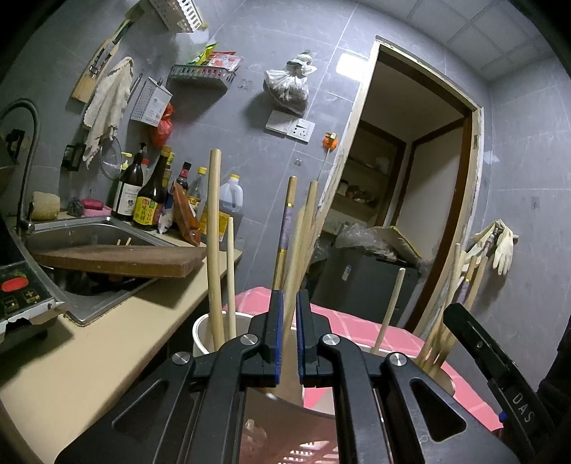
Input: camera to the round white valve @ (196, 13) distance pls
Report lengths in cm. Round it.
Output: The camera can't see the round white valve from here.
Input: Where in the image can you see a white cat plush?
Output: No white cat plush in view, so I can't say.
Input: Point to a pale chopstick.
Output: (294, 256)
